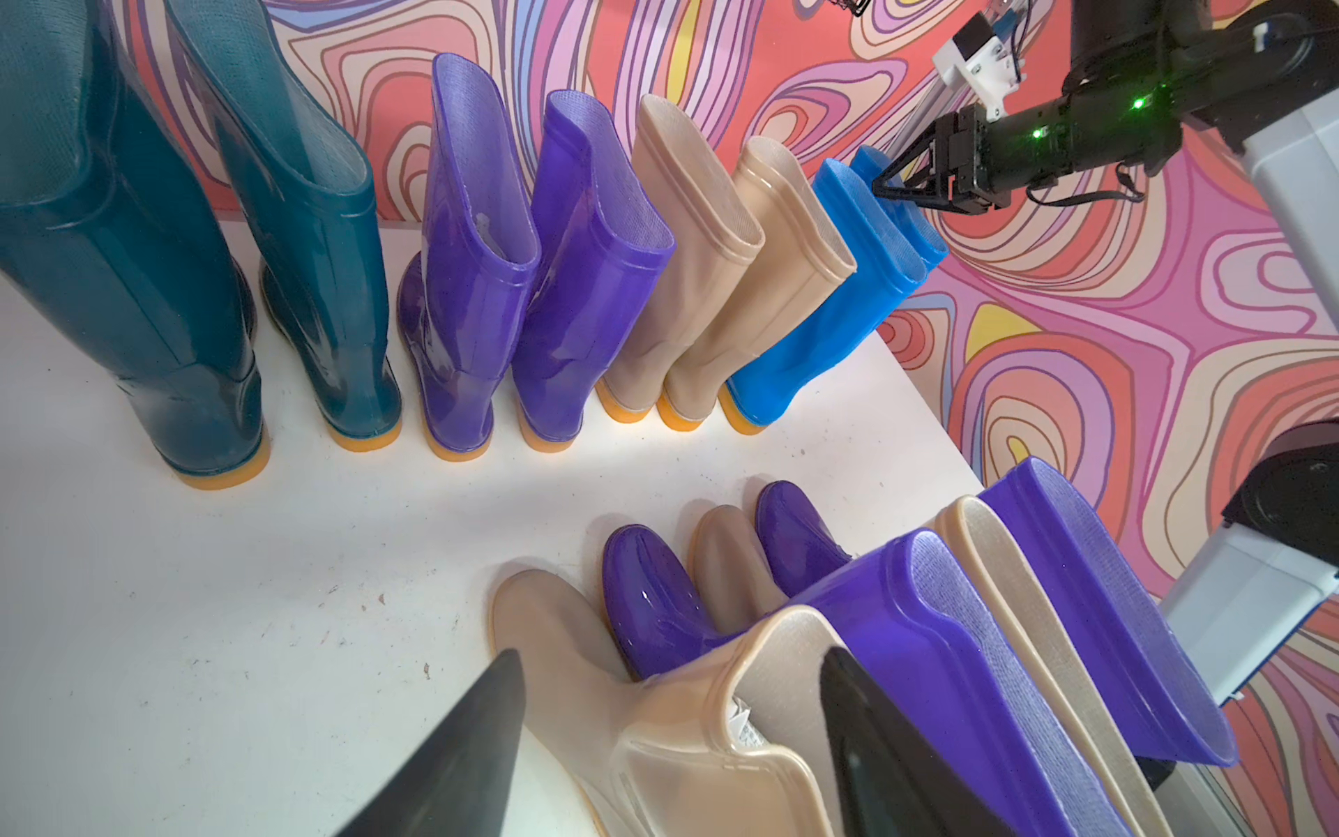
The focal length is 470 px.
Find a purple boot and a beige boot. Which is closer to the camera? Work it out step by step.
Purple boot: at (467, 286), depth ~ 26.2 cm
Beige boot: at (681, 172), depth ~ 34.7 cm
Comparison: 26.2 < 34.7
Closer to the camera: purple boot
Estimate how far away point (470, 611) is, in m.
0.385
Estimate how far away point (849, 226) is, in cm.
42.5
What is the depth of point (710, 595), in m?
0.444
